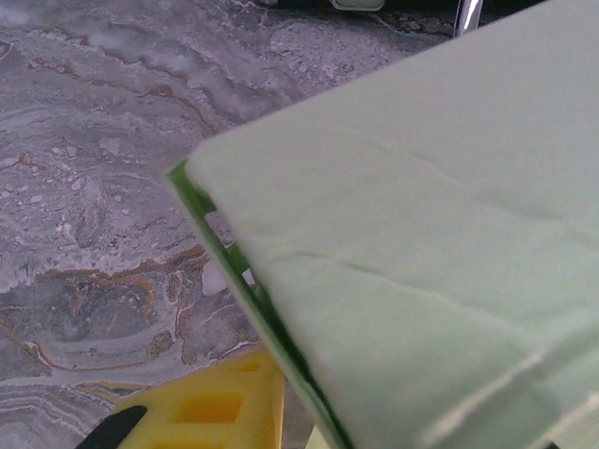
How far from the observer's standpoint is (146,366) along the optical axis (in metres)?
0.13

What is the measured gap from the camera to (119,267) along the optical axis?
139 mm

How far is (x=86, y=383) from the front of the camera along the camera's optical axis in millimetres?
124

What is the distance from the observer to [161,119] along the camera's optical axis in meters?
0.17

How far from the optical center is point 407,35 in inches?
7.42

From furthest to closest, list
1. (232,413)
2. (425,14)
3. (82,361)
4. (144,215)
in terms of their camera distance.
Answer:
(425,14), (144,215), (82,361), (232,413)

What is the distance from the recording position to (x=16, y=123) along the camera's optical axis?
6.42 inches

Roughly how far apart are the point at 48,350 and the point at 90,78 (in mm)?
119

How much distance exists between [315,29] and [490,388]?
0.18 m

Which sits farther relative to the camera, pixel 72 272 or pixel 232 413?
pixel 72 272

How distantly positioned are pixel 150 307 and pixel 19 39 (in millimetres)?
151

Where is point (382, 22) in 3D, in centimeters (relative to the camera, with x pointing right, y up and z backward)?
(4.2, 10.4, -19.2)

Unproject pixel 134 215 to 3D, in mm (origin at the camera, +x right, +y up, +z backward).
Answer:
(-64, 3, -147)

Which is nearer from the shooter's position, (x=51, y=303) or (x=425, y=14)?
(x=51, y=303)

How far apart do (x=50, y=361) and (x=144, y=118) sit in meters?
0.10

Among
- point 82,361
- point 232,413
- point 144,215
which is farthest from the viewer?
point 144,215

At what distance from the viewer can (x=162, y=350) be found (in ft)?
0.42

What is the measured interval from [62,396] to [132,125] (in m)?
0.11

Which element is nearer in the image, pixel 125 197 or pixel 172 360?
pixel 172 360

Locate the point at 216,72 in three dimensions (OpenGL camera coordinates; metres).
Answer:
(-0.039, 0.071, -0.176)

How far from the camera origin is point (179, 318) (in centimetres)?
13.2

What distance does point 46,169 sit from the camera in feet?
0.51

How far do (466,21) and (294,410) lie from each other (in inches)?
6.80
